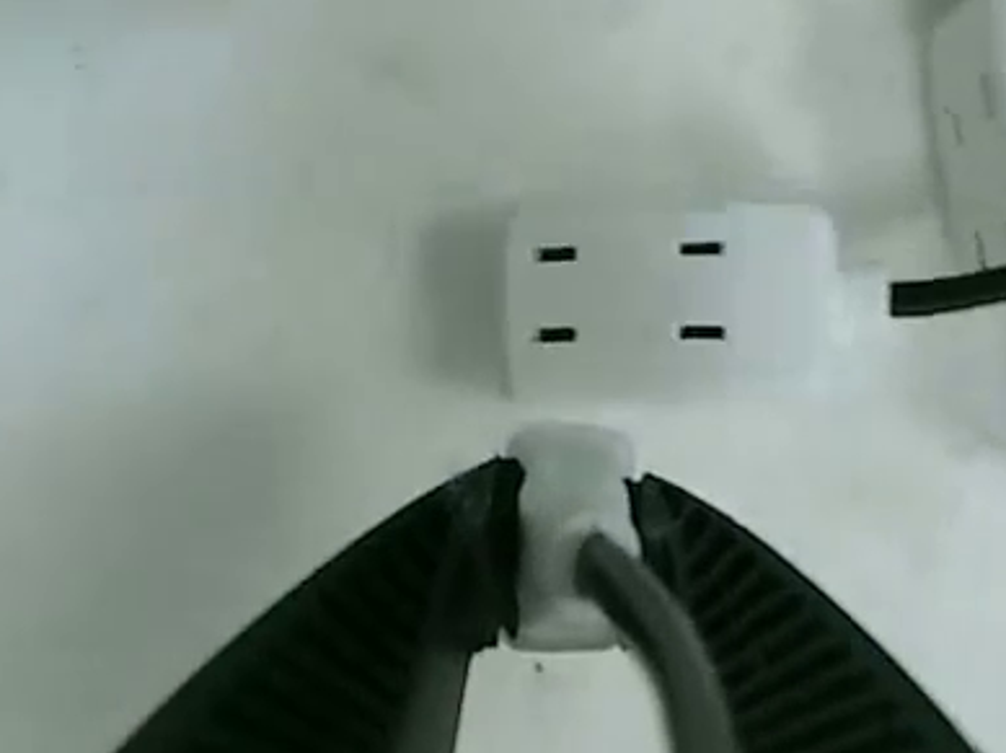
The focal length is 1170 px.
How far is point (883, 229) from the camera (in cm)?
20.6
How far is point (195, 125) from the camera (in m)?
0.206
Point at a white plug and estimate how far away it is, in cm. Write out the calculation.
Pixel: (634, 304)
Opposite edges: (507, 304), (838, 299)
Size in pixels = √((838 - 507)² + (304 - 299)²) = 331 px
Physical size ≈ 5.0 cm
Depth = focal length × physical size / size in pixels = 1170 × 5.0 / 331 = 17.7 cm
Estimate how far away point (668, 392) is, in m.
0.176
